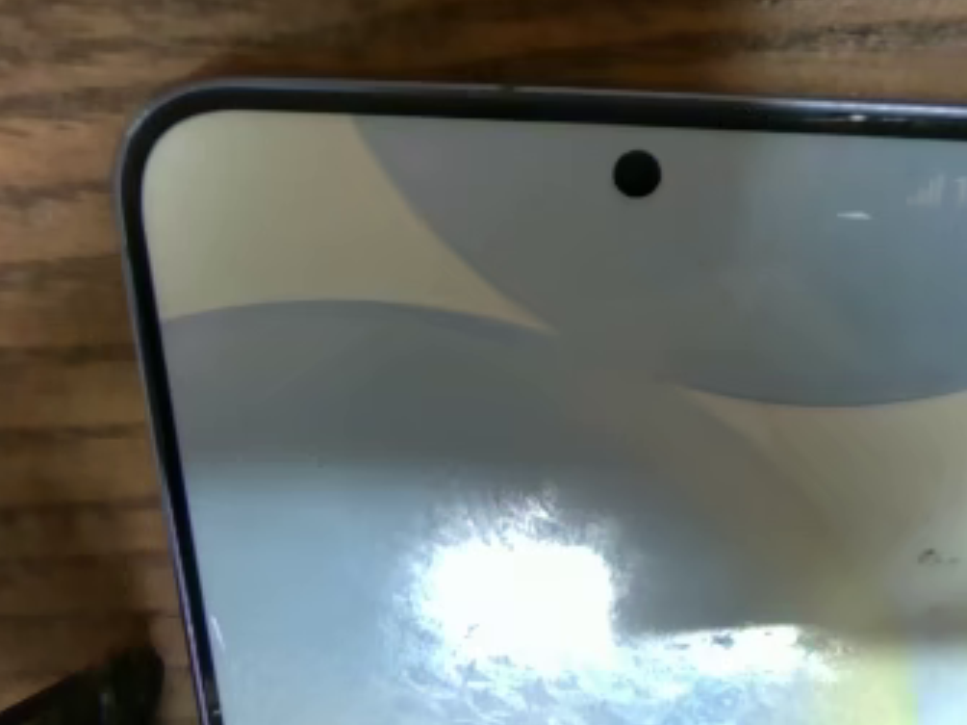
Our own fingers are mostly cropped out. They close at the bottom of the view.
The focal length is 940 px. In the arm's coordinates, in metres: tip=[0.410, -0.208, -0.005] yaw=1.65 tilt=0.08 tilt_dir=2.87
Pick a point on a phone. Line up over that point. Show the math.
Phone: pixel (627, 365)
Spot straight below the gripper: (599, 714)
Gap right in the picture ≈ 0.002 m
Gap up in the picture ≈ 0.040 m
Picture right, in the arm's axes = (cos(yaw), sin(yaw)) = (cos(1.65), sin(1.65)) = (-0.079, 0.997)
Picture up, in the arm's axes = (-sin(yaw), cos(yaw)) = (-0.997, -0.079)
Move = gap right × picture right + gap up × picture up = 0.002 × (-0.079, 0.997) + 0.040 × (-0.997, -0.079) = (-0.040, -0.001) m
Target = tip + move = (0.410, -0.208) + (-0.040, -0.001) = (0.370, -0.209) m
Length of the move = √((-0.040)² + (-0.001)²) = 0.040 m
Lined up already (within 0.02 m)? 0.040 ≥ 0.02, so no
